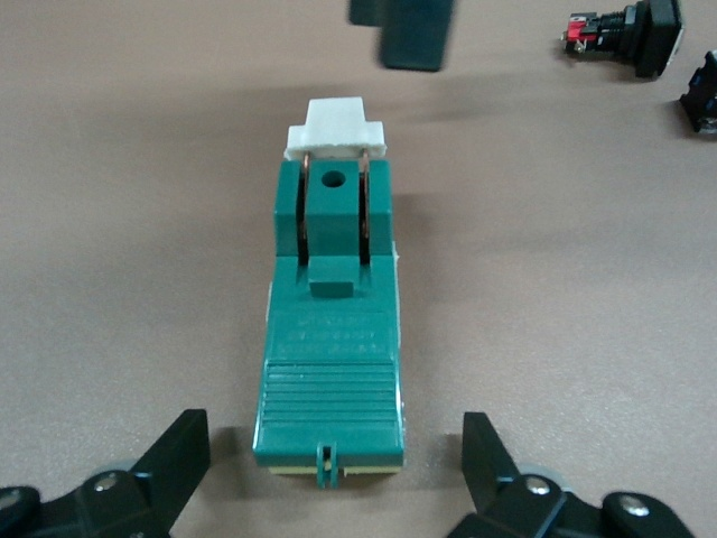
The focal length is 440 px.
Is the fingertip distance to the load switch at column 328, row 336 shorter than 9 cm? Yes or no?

yes

